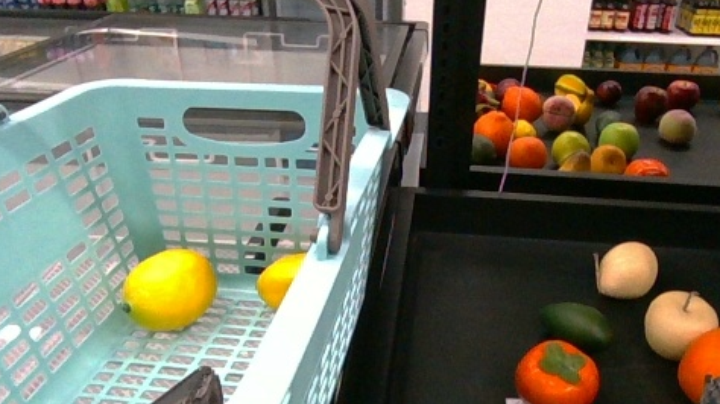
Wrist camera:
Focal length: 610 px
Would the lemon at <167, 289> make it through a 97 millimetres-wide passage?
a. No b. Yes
b. Yes

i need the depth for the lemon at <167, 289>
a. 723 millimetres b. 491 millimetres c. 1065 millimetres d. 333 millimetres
b. 491 millimetres

